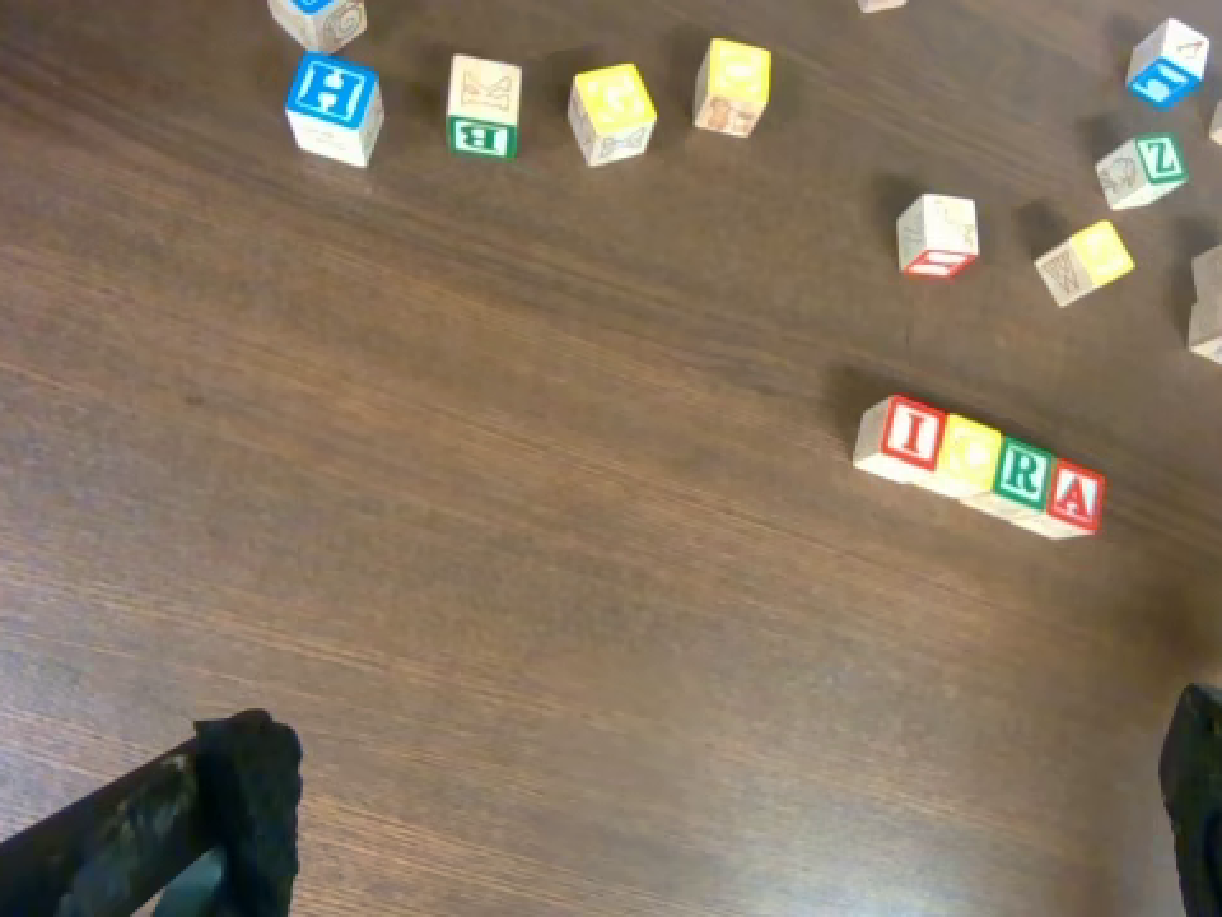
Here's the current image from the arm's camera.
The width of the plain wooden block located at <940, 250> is 3.9 cm.
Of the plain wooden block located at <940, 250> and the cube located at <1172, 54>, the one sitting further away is the cube.
